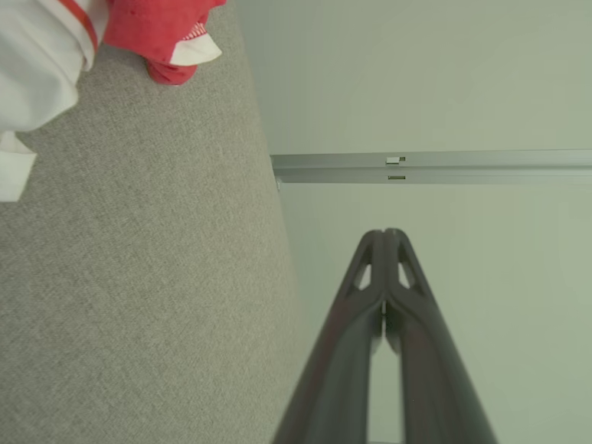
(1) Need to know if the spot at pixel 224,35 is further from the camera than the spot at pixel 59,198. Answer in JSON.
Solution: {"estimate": true}
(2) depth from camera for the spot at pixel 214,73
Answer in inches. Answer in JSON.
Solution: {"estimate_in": 11.6}
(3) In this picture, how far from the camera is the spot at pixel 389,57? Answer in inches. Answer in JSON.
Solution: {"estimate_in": 22.0}
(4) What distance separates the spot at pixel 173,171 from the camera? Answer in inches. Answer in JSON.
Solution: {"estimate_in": 9.7}
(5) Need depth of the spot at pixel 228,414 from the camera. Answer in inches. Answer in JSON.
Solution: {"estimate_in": 12.1}
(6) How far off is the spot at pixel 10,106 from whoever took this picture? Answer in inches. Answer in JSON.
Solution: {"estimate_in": 5.0}
